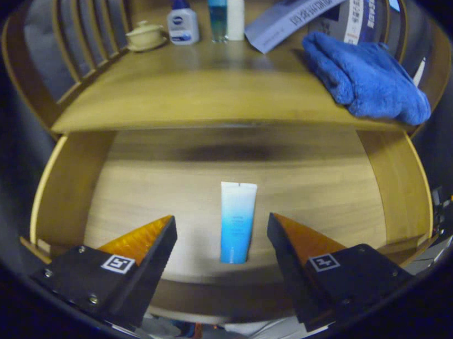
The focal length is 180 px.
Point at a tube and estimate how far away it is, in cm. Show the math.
Location: (237, 221)
Edges: (220, 222), (253, 223)
Size in the image = √((253 - 220)² + (223 - 222)²) = 33 px
Real size ≈ 3.7 cm
Distance = focal length · real size / size in the image = 180 · 3.7 / 33 = 20.2 cm
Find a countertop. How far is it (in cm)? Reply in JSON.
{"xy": [198, 94], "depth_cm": 19.1}
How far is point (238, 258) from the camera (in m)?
0.175
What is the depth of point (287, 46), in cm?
32.0
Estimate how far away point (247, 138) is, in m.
0.299
